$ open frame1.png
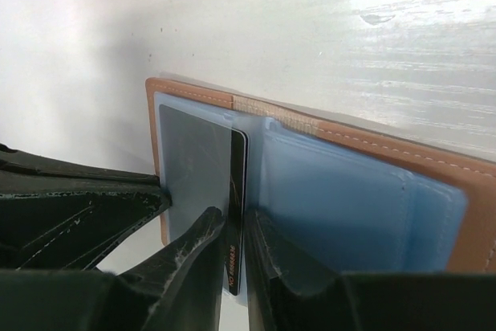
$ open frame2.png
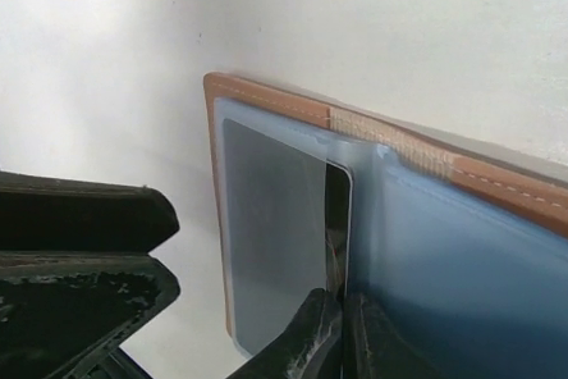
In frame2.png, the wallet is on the right.
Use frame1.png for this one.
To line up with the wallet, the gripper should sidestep right.
